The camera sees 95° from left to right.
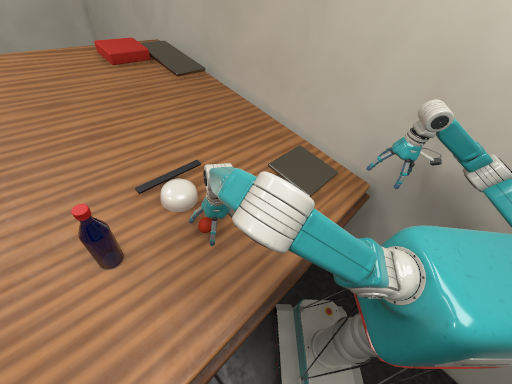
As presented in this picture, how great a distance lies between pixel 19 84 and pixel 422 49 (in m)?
1.78

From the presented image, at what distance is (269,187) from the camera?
0.30 m

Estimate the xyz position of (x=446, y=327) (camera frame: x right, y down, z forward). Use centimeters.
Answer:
(33.6, 23.9, 41.2)

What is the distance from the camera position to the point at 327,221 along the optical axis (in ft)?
1.14

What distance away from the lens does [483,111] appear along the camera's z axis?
31.28 inches

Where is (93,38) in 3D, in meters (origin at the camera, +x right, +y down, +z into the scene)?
(-1.936, -1.829, 2.779)

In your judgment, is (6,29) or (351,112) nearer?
(351,112)

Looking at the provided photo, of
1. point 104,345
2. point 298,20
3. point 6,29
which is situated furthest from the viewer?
point 6,29

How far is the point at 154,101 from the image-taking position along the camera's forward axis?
49.79 inches

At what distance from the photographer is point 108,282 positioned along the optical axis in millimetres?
654

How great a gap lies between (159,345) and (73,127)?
38.38 inches

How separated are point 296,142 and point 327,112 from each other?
0.21m

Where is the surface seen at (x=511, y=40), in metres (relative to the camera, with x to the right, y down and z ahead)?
(0.751, -0.445, 0.685)

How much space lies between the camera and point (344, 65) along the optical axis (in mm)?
1030

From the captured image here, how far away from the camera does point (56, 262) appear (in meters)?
0.66

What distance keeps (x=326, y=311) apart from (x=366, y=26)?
137.4 centimetres

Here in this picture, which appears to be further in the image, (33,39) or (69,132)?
(33,39)

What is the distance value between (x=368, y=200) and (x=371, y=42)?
73.5cm

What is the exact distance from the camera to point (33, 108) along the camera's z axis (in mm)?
1054

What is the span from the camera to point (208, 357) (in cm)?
58.6

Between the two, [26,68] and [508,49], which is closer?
[508,49]

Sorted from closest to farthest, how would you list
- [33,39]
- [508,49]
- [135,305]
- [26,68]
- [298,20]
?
[135,305] < [508,49] < [298,20] < [26,68] < [33,39]

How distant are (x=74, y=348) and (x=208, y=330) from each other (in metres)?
0.31
